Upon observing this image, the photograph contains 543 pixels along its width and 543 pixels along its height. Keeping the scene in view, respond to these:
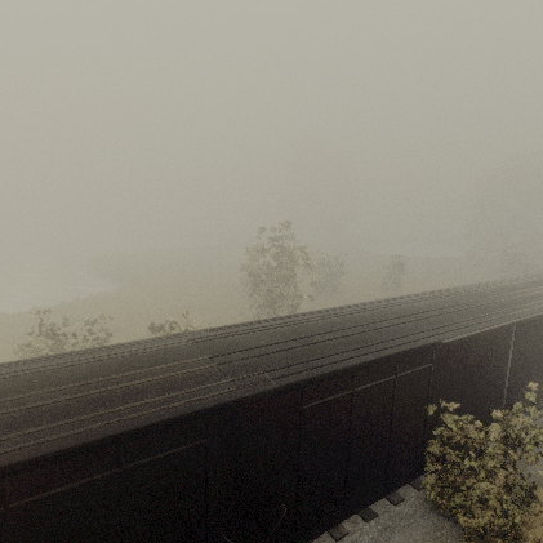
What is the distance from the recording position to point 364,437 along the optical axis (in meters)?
9.02

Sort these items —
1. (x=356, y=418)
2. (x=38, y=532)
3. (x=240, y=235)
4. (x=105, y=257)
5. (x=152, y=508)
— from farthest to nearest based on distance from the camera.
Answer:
(x=240, y=235)
(x=105, y=257)
(x=356, y=418)
(x=152, y=508)
(x=38, y=532)

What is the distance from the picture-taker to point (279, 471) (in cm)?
781

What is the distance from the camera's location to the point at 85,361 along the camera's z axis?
25.1ft

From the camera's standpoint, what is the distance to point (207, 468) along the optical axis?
6.86 m

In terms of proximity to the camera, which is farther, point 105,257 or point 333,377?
point 105,257

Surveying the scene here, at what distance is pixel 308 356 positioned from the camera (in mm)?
8446

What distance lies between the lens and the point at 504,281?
54.7 feet

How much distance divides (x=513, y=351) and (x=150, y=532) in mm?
11009

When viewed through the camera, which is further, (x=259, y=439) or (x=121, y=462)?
(x=259, y=439)

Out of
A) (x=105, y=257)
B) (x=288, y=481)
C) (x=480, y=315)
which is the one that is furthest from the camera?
(x=105, y=257)

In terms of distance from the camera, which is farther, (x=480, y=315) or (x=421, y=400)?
(x=480, y=315)

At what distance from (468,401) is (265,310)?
13.6 m
